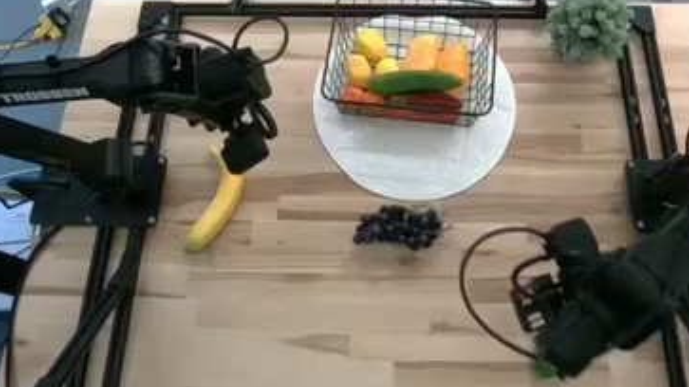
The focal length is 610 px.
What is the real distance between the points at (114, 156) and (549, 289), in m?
0.650
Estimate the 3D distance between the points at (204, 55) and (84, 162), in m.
0.230
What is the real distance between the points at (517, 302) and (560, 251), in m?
0.083
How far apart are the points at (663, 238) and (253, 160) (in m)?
0.513
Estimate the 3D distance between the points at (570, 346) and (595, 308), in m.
0.046
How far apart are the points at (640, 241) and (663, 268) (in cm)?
3.1
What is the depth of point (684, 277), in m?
0.574
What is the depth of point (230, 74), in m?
0.729
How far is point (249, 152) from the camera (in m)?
0.825
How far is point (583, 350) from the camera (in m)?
0.606
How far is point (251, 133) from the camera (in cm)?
83.3
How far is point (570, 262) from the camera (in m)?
0.721
